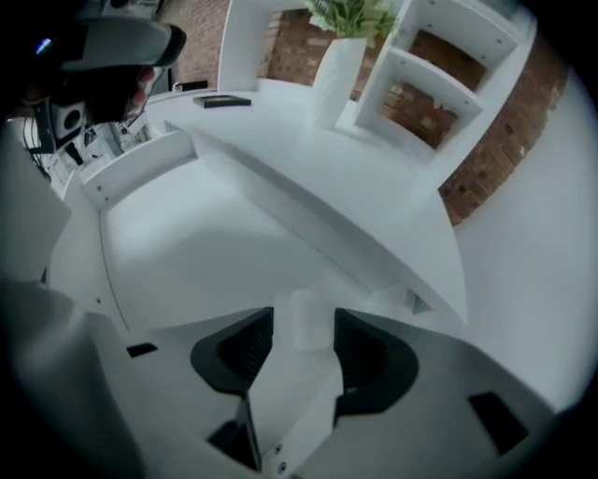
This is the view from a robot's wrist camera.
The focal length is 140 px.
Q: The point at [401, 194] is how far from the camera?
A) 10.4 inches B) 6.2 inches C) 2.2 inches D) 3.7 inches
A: B
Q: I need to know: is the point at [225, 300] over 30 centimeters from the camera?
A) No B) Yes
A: A
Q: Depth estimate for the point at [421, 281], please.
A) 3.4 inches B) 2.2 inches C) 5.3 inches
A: A
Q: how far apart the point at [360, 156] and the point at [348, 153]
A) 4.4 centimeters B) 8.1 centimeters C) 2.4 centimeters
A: C
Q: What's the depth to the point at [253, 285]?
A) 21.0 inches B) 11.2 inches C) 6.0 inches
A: C
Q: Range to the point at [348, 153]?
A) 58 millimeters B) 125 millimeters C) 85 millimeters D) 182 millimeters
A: D
